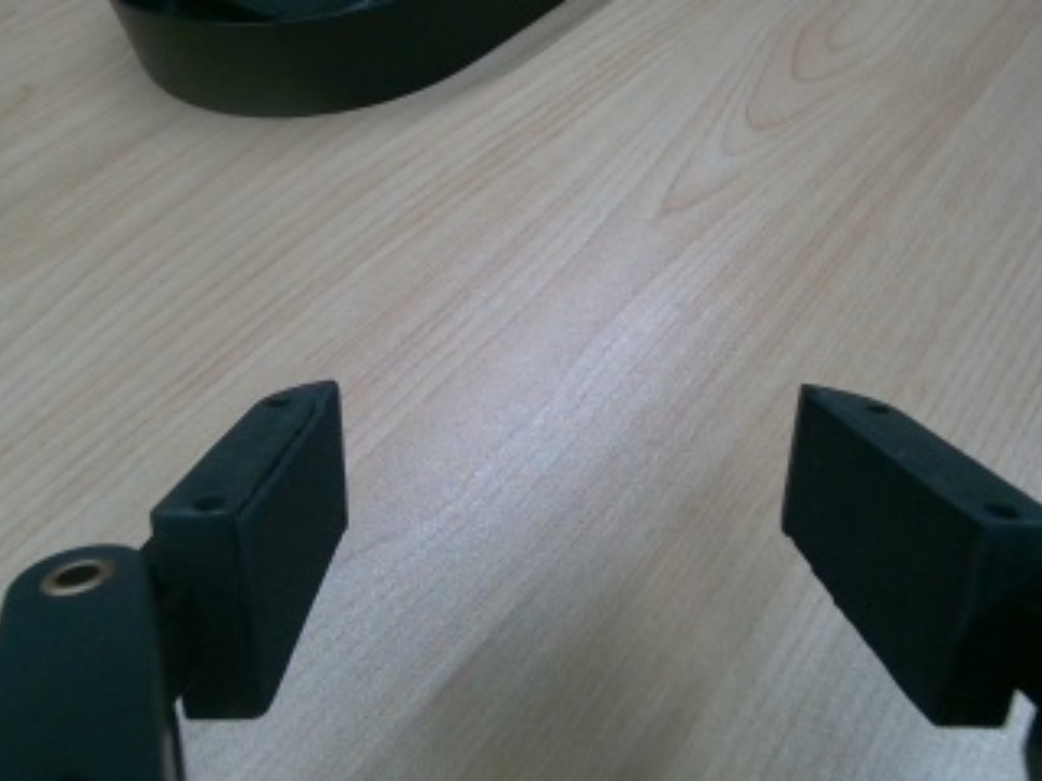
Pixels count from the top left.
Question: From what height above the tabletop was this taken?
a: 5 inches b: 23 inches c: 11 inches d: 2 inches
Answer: a: 5 inches

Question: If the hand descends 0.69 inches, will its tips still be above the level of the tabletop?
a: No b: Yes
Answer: b: Yes

